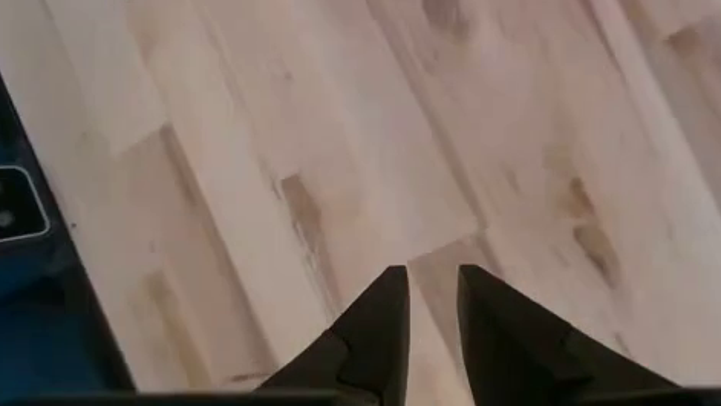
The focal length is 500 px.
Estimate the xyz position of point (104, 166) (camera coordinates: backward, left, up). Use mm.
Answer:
(-294, 146, 21)

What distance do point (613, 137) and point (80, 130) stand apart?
0.28 meters

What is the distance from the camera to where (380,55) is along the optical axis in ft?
0.78

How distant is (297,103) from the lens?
25.3 cm

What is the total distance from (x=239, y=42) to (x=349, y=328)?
21.9cm

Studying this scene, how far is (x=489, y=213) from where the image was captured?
8.94 inches

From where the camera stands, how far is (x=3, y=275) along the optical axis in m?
0.29

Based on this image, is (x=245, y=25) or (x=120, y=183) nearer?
(x=245, y=25)

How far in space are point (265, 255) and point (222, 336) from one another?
0.177 feet

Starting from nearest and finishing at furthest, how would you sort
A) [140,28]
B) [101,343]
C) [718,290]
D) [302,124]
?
[718,290], [302,124], [140,28], [101,343]

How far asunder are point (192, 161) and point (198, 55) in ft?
0.18

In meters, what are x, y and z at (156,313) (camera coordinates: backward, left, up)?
(-0.292, 0.115, -0.063)

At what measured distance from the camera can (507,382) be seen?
7.4 cm

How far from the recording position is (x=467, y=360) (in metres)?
0.10

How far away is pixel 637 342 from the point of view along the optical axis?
21.1 centimetres

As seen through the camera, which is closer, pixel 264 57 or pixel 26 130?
pixel 264 57

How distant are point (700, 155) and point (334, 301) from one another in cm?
17.8

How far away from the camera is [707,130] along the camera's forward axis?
19.5 centimetres

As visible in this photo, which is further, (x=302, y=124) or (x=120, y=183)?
(x=120, y=183)

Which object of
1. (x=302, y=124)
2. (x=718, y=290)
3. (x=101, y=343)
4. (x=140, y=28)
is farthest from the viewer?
(x=101, y=343)

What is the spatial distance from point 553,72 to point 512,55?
20 millimetres

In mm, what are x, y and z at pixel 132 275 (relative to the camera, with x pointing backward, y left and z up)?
(-295, 131, -41)

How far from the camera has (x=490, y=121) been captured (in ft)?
0.73
